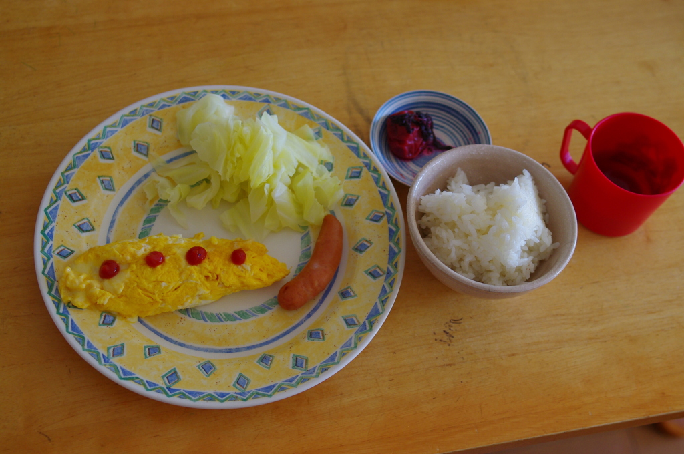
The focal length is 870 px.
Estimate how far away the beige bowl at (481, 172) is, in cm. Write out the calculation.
Edge pixels: (407, 221), (577, 221)
Physical span ≈ 12.6 cm
Span in the image = 577 − 407 = 170 px
Depth = focal length × physical span / span in the image = 870 × 12.6 / 170 = 64.5 cm
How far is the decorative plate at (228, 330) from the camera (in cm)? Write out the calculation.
Edge pixels: (34, 244), (406, 244)
Physical span ≈ 27.3 cm
Span in the image = 406 − 34 = 372 px
Depth = focal length × physical span / span in the image = 870 × 27.3 / 372 = 63.8 cm
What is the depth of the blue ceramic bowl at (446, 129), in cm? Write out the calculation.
Edge pixels: (375, 156), (470, 106)
Physical span ≈ 8.6 cm
Span in the image = √((470 − 375)² + (156 − 106)²) = 107 px
Depth = focal length × physical span / span in the image = 870 × 8.6 / 107 = 69.9 cm
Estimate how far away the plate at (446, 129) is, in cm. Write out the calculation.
Edge pixels: (377, 157), (472, 108)
Physical span ≈ 8.7 cm
Span in the image = √((472 − 377)² + (157 − 108)²) = 107 px
Depth = focal length × physical span / span in the image = 870 × 8.7 / 107 = 70.7 cm
